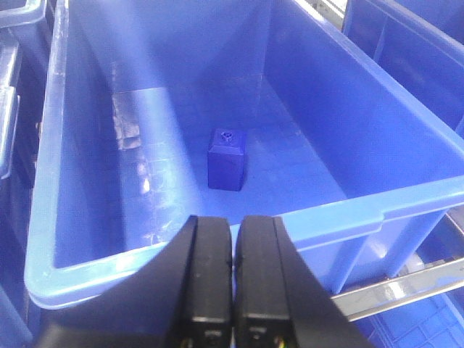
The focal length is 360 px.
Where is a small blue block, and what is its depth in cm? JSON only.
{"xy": [226, 150], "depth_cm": 43.1}
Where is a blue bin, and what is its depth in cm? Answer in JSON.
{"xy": [346, 151], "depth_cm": 45.4}
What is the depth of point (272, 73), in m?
0.646
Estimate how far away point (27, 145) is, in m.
0.408
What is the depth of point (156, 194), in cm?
47.0
